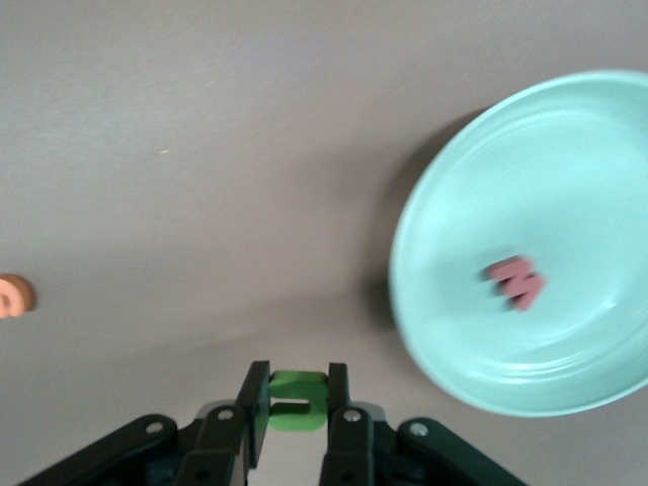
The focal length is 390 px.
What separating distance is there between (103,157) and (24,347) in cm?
13.4

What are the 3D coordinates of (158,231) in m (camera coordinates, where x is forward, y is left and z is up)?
(0.226, 0.097, 0.008)

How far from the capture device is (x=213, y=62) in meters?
0.203

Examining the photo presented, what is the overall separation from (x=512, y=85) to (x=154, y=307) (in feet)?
0.798

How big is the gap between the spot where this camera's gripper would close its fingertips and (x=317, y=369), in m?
0.093

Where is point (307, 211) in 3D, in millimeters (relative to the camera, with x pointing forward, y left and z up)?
(226, 11, 19)

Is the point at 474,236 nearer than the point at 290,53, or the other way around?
the point at 290,53

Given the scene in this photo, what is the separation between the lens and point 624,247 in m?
0.235

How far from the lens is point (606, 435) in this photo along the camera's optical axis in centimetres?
27.8

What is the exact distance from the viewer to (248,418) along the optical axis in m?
0.123

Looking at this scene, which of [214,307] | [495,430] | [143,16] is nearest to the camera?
[143,16]

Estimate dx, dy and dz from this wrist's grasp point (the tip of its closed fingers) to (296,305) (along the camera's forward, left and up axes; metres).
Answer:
(0.078, 0.008, 0.022)

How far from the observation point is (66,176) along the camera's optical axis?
0.216 metres

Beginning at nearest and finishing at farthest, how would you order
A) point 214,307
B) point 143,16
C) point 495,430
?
1. point 143,16
2. point 214,307
3. point 495,430

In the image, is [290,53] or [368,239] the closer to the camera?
[290,53]

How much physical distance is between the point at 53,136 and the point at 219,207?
95 mm

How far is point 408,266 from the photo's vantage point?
217 mm

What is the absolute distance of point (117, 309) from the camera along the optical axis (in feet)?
0.781

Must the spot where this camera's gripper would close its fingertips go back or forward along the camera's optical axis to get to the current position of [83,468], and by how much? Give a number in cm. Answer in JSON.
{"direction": "back", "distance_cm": 6.9}

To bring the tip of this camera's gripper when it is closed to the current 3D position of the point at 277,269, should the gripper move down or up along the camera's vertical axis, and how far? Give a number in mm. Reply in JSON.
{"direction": "up", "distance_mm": 45}

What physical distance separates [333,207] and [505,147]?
0.100 metres

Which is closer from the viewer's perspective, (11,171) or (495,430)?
(11,171)

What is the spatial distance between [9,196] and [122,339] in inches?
4.05

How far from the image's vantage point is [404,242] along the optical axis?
0.686ft

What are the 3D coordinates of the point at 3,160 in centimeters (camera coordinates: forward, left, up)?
(21.2, 17.7, 4.6)

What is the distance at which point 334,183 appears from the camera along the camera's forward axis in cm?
22.2

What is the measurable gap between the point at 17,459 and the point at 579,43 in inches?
17.03
